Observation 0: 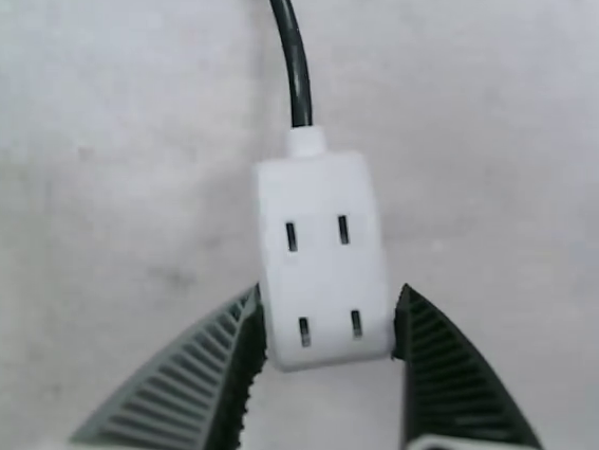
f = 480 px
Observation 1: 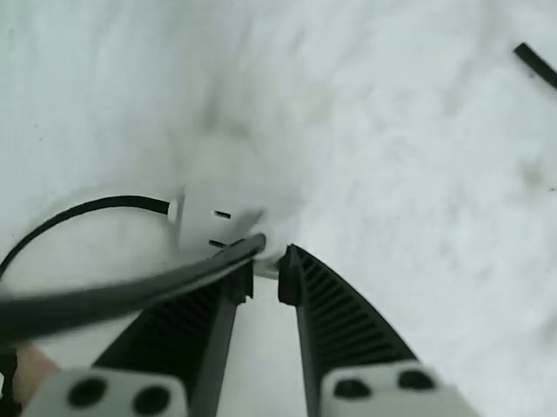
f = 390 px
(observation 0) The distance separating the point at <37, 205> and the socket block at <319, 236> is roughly 10.2 centimeters.
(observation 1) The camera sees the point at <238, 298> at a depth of 11.8 centimeters.
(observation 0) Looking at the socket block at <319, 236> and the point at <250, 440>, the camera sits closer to the socket block at <319, 236>.
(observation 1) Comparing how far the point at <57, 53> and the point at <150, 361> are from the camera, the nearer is the point at <150, 361>.
